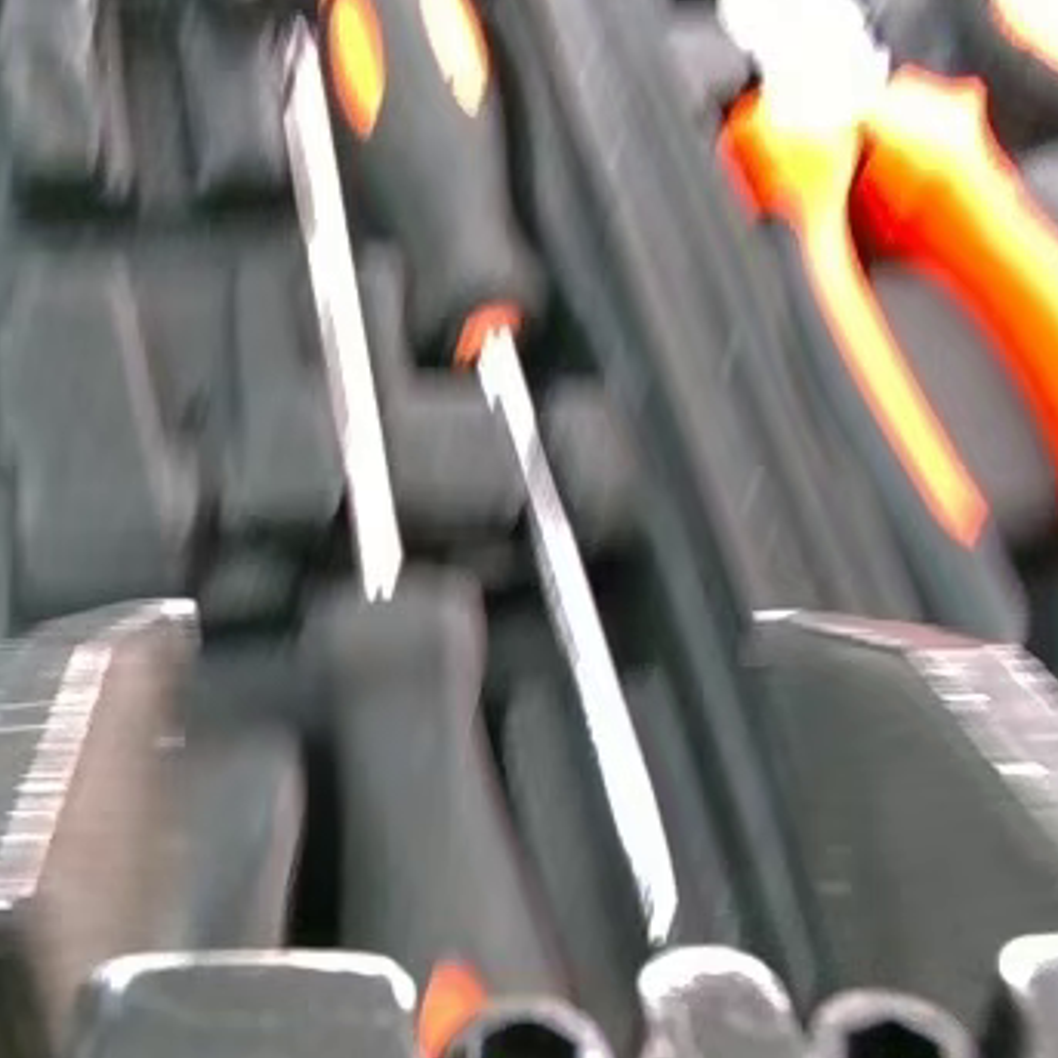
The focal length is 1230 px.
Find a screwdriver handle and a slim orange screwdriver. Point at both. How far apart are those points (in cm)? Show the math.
Screwdriver handle: pixel (411, 87), depth ≈ 19.0 cm
Slim orange screwdriver: pixel (402, 29), depth ≈ 19.4 cm
Difference across the image ≈ 1.1 cm
Depth difference = 19.4 - 19.0 = 0.4 cm
Distance = sqrt(difference across the image^2 + depth difference^2) = sqrt(1.1^2 + 0.4^2) = 1.2 cm
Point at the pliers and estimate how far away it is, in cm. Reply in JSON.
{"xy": [849, 134], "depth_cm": 19.3}
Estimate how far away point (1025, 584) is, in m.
0.172
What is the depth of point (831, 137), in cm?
19.1
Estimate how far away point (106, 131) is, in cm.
18.8
